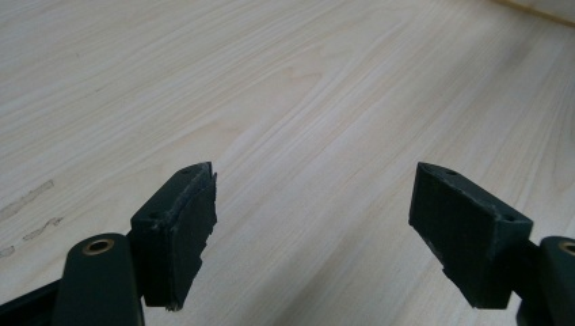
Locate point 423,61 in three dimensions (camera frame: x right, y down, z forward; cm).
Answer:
(11.1, -8.3, 23.8)

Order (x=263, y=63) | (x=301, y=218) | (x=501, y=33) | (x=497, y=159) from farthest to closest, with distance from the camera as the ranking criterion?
(x=501, y=33) → (x=263, y=63) → (x=497, y=159) → (x=301, y=218)

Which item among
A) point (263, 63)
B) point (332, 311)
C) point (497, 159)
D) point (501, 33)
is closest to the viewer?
point (332, 311)

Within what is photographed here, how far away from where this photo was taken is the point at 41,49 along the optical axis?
243mm

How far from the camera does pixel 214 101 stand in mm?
211

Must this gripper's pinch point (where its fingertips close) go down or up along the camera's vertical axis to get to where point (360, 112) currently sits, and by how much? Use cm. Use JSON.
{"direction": "up", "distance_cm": 4.3}

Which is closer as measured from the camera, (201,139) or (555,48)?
(201,139)

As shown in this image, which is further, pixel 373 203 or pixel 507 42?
pixel 507 42

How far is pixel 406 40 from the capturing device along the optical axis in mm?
255

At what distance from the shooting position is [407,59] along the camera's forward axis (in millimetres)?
241

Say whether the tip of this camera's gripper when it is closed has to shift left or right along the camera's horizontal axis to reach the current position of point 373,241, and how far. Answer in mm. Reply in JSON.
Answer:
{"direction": "right", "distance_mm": 35}

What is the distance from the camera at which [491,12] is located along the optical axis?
0.924 feet

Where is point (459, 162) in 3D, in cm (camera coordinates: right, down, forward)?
(10.7, -0.1, 18.2)

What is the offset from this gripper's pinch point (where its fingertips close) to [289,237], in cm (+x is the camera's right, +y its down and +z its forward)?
(-0.9, 3.1, 4.2)

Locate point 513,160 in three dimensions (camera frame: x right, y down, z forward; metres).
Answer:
(0.142, -0.001, 0.184)

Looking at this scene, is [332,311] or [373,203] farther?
[373,203]

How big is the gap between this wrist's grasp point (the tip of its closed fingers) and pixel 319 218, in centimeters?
5.4

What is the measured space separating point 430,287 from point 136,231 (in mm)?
135

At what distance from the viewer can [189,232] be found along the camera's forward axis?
78 mm

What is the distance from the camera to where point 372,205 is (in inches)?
6.51

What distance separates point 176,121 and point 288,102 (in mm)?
78

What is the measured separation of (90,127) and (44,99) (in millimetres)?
50

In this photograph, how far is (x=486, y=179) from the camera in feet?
0.575

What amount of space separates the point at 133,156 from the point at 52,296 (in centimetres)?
13.6

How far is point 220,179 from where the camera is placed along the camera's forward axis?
17.4cm

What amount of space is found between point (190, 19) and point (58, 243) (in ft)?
0.694

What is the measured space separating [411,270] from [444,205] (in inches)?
2.94
